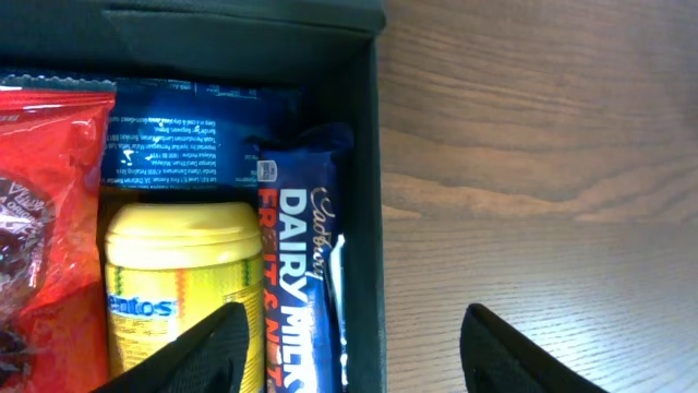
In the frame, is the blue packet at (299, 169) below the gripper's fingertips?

No.

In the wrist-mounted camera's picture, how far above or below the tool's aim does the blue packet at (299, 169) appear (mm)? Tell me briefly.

23 millimetres up in the wrist view.

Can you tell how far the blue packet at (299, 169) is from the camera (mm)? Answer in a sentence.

It's roughly 132 millimetres from the lens.

